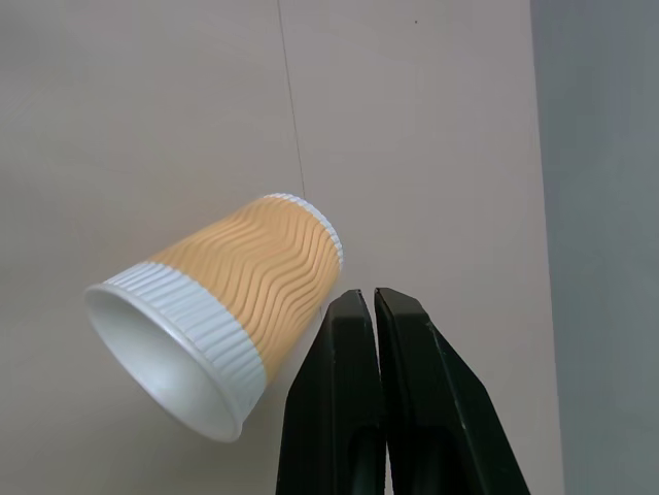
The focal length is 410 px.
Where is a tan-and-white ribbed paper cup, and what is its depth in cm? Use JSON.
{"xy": [204, 319], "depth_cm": 11.7}
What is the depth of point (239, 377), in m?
0.121
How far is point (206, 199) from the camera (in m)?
0.201
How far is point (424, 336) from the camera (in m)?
0.073
